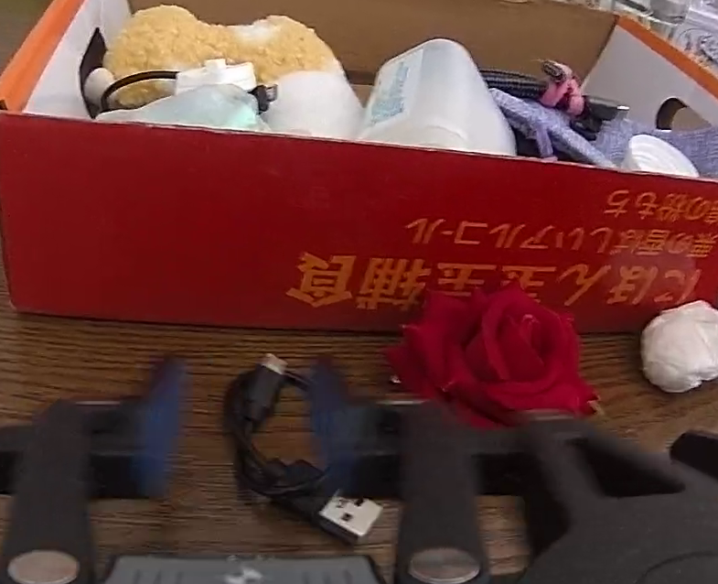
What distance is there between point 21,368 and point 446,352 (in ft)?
0.404

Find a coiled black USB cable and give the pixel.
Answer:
[288,449]

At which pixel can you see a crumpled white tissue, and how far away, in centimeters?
(694, 342), 22.7 centimeters

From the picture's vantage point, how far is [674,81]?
0.358 m

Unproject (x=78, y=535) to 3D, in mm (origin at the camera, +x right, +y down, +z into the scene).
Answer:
(-28, 26, 65)

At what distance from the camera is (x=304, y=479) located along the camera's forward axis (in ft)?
0.562

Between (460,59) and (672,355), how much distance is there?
13.3 centimetres

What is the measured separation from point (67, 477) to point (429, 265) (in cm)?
14.8

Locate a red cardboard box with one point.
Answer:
(251, 219)

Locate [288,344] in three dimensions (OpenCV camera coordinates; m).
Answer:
(-0.022, 0.017, 0.216)

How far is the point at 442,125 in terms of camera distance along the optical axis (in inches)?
7.99

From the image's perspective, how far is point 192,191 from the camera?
176 mm

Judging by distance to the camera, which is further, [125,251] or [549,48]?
[549,48]

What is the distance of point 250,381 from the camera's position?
0.621 ft

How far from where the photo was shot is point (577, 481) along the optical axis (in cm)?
8.3

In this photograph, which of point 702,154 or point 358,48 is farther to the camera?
point 358,48

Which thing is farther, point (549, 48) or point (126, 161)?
point (549, 48)

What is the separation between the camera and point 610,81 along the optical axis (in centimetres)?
40.9

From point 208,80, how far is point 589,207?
0.443 feet

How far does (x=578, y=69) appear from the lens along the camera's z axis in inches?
16.86
